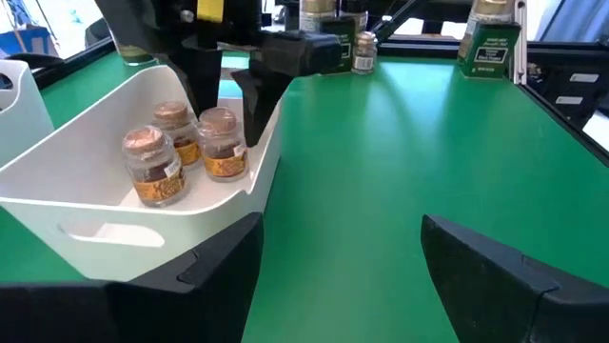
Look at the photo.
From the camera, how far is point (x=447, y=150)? 13.2 inches.
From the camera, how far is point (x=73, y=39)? 106.2 inches.
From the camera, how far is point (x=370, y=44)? 19.0 inches.
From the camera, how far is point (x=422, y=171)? 12.0 inches.
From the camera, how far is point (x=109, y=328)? 1.5 inches.
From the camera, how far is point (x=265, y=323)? 7.4 inches.
